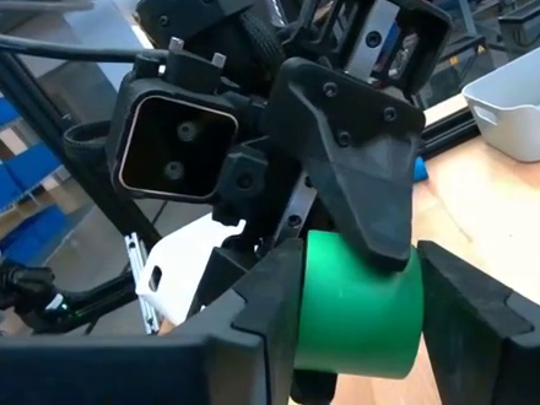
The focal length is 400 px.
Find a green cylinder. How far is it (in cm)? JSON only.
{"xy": [361, 308], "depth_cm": 9.2}
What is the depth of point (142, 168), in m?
0.16
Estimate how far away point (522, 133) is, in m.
0.45
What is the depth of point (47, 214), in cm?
357.3
